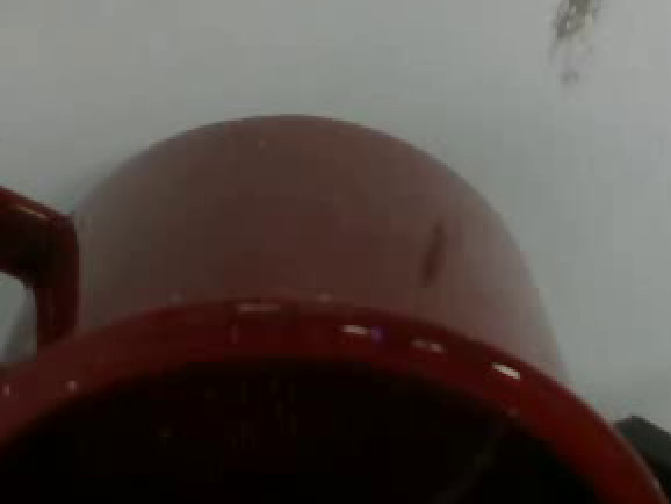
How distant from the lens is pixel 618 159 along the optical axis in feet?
0.871

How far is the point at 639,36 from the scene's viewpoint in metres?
0.262

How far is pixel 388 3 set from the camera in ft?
0.876

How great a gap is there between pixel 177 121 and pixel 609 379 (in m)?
0.098

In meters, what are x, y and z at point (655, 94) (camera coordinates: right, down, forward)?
(0.060, -0.030, 0.263)

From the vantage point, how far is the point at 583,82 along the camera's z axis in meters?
0.265

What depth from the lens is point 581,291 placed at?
269 millimetres

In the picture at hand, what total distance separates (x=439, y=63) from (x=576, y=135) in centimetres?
2.9

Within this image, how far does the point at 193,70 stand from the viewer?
273mm

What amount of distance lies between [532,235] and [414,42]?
43 mm

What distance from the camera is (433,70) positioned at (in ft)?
0.877

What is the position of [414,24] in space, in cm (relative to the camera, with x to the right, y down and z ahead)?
(1.5, -4.3, 26.7)

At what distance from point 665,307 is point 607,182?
2.7 centimetres

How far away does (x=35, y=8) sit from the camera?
0.275 m

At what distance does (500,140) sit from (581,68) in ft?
0.066

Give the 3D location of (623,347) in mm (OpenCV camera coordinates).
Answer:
(56, 18, 270)

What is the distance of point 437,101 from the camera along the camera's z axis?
0.879 feet
